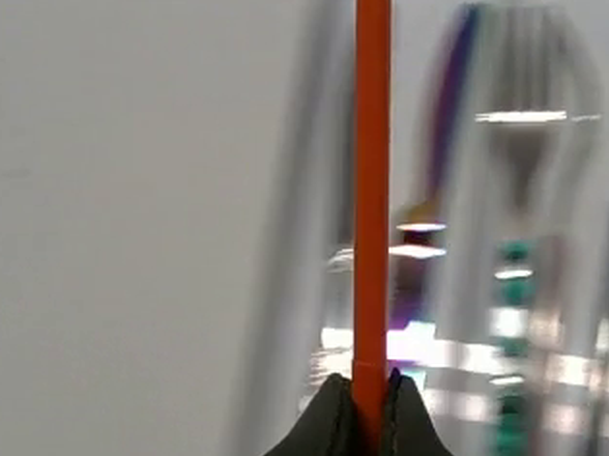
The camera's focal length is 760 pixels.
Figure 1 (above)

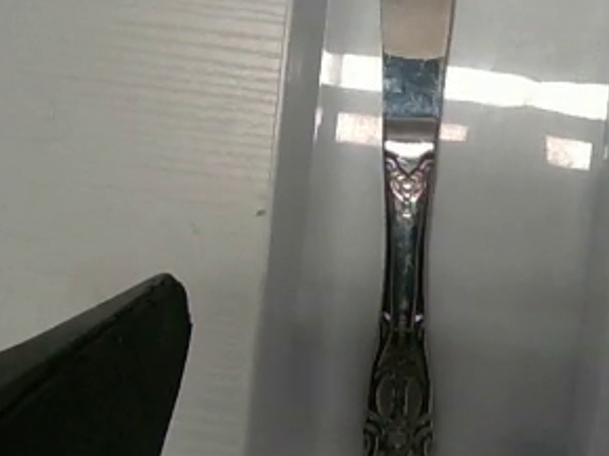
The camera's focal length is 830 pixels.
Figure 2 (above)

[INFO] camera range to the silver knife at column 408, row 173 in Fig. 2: 8.5 inches
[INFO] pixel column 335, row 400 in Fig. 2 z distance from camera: 8.9 inches
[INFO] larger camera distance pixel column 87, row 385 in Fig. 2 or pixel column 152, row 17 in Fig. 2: Pixel column 152, row 17 in Fig. 2
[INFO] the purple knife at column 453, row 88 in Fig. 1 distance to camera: 13.1 inches
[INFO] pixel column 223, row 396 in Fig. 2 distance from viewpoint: 9.3 inches
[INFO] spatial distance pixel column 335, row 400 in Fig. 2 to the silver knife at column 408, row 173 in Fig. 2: 2.6 inches
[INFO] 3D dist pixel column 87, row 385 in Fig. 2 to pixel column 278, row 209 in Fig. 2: 4.7 inches
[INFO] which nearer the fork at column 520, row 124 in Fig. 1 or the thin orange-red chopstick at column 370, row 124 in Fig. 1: The thin orange-red chopstick
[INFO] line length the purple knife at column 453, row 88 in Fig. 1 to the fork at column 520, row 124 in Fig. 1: 1.4 inches
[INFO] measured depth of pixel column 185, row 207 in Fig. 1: 14.4 inches
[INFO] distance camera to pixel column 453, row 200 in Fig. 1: 12.5 inches
